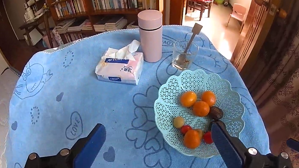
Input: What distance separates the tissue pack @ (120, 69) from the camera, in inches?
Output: Looks like 13 in.
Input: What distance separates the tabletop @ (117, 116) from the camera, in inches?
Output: Looks like 12 in.
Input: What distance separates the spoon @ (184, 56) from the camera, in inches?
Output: Looks like 14 in.
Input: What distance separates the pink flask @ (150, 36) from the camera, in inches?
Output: Looks like 13 in.
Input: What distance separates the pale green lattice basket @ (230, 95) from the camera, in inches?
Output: Looks like 12 in.
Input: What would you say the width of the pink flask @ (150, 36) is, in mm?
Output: I'd estimate 62 mm.
